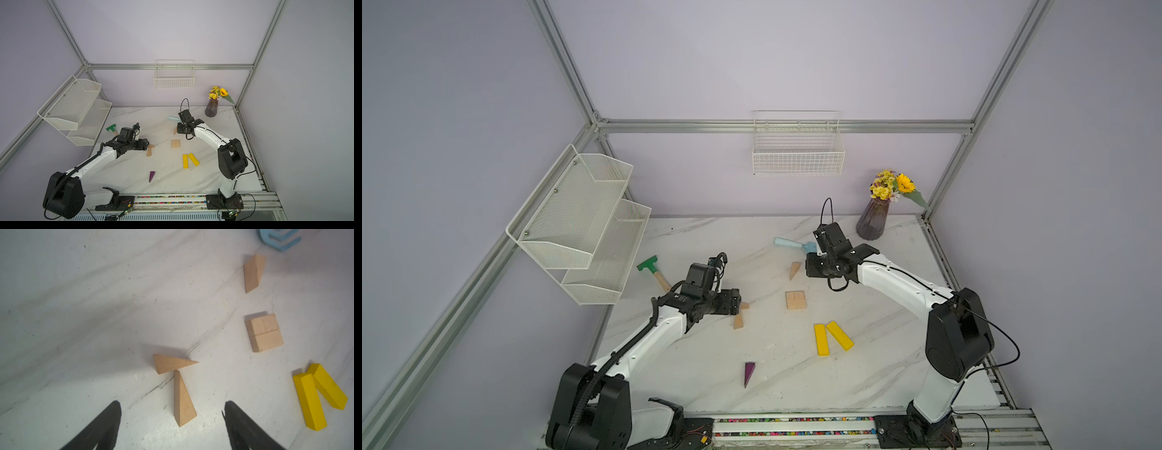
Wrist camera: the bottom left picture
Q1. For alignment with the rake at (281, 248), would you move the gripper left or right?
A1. right

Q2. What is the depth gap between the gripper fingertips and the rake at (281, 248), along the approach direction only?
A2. approx. 28cm

